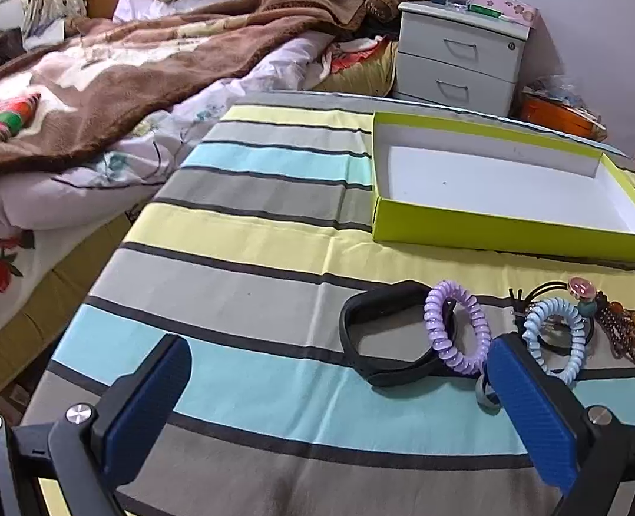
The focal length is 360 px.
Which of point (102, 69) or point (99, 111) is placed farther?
point (102, 69)

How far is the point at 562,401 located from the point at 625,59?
1.581 metres

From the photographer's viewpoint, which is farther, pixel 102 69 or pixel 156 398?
pixel 102 69

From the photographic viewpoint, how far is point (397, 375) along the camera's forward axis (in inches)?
6.56

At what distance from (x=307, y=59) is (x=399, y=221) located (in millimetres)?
707

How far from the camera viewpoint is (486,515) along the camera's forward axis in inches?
4.73

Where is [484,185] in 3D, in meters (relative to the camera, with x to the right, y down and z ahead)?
(0.149, -0.064, 0.295)

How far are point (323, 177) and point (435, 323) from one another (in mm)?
173

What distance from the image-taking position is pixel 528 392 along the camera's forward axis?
0.268ft

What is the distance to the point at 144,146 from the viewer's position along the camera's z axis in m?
0.477

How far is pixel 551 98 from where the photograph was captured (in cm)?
104.5

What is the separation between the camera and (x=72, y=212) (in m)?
0.411

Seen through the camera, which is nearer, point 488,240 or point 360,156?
point 488,240

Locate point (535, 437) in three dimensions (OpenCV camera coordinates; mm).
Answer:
(55, 48, 73)

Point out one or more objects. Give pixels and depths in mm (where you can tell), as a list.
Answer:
- light blue coil tie [555, 340]
- black band [382, 343]
- brown blanket [49, 105]: 554 mm
- purple coil tie [455, 328]
- empty lime-green tray [514, 234]: 225 mm
- grey nightstand [461, 63]: 907 mm

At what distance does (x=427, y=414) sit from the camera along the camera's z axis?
16.0 centimetres

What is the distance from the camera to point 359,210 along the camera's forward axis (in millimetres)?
268

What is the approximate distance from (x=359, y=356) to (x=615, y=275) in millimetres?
227
